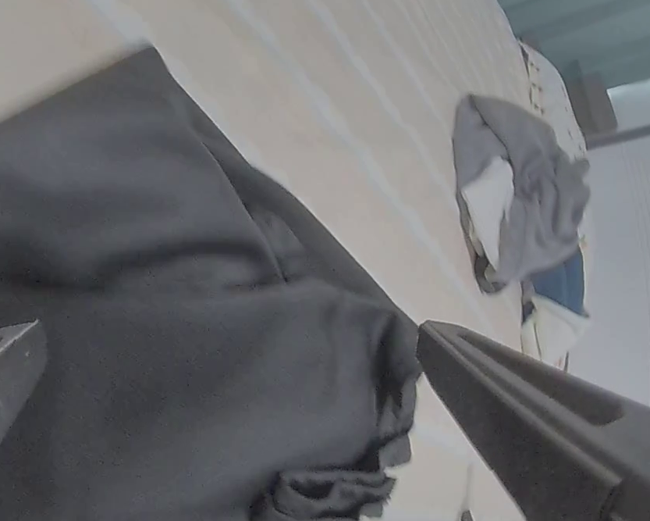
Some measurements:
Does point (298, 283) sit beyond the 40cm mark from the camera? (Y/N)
N

